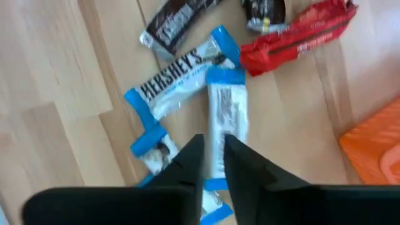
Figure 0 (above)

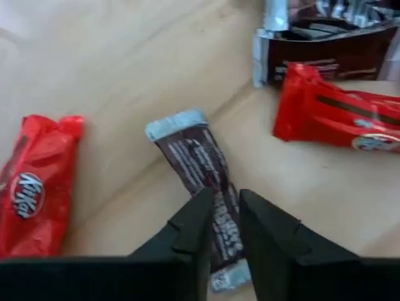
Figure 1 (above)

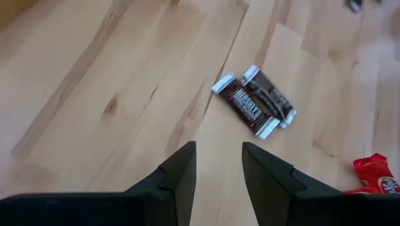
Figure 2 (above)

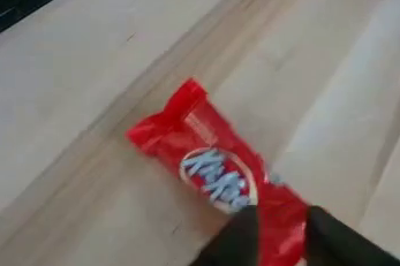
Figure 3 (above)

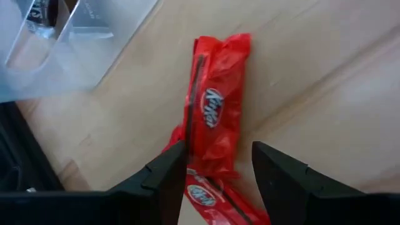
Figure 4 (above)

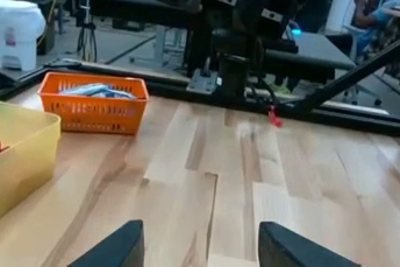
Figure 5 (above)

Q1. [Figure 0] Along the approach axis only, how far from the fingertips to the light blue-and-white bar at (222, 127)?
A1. approx. 0.040 m

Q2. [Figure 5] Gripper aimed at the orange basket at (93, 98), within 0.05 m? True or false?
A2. false

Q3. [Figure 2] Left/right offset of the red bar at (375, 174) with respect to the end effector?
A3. right 0.187 m

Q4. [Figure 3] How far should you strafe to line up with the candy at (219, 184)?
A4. left 0.023 m

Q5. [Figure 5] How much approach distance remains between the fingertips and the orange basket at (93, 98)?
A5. approx. 0.417 m

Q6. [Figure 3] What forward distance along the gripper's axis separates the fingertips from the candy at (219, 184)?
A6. approx. 0.031 m

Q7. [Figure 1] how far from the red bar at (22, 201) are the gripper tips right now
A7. approx. 0.098 m

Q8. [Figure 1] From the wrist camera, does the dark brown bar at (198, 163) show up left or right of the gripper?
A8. left

